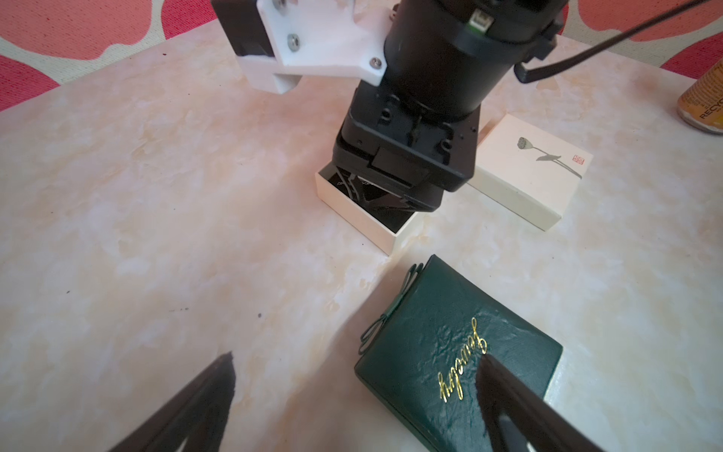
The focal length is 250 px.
Q: After a 300 mm push forward along its pointing axis, is the end effector still shy of the white box @ (x=531, y=168)?
[A] Yes
[B] No
A: [B] No
Q: Left or right: where is the white box @ (x=531, y=168) relative to the jaws?
[A] right
[B] left
A: [A] right
